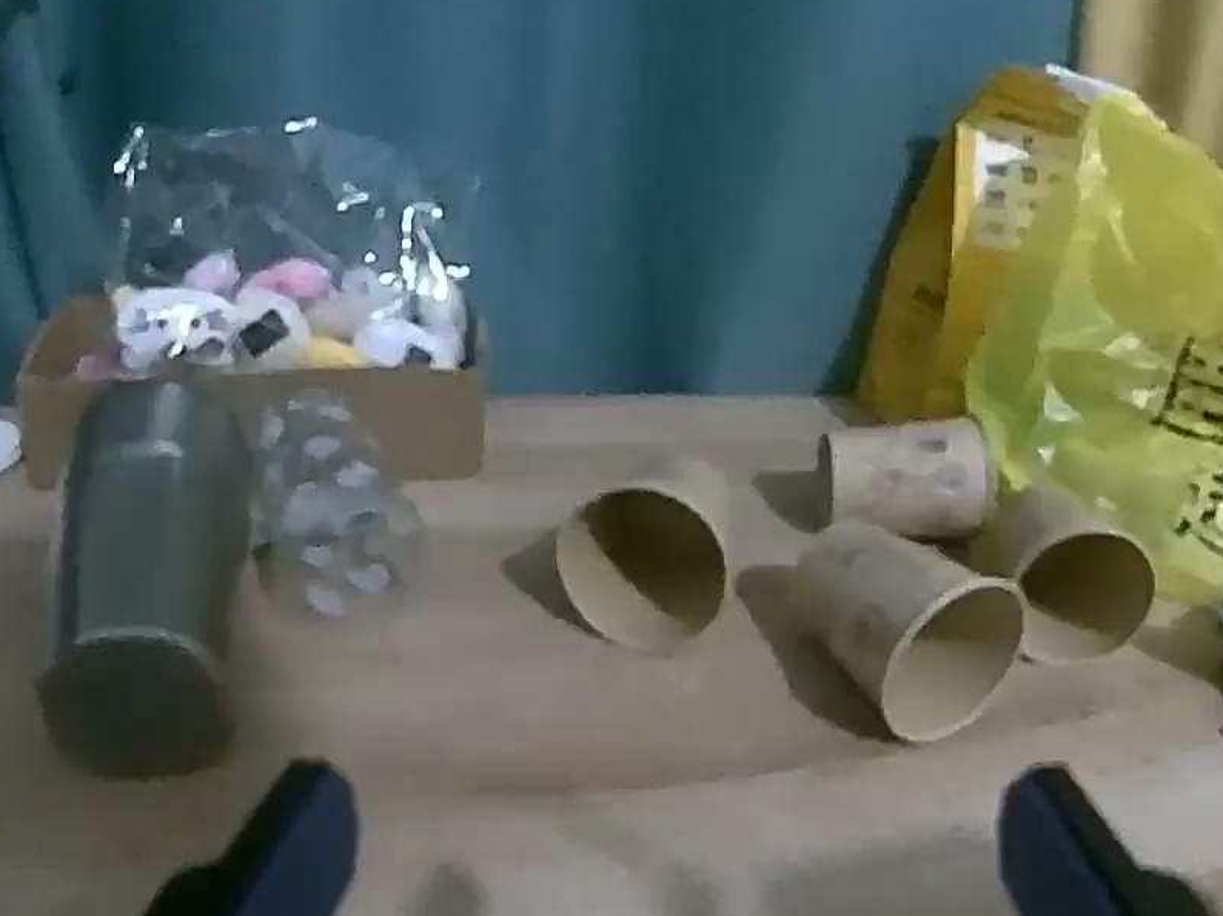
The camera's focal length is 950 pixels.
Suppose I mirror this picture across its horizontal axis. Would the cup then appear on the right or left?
right
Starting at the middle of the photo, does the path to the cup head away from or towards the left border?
away from
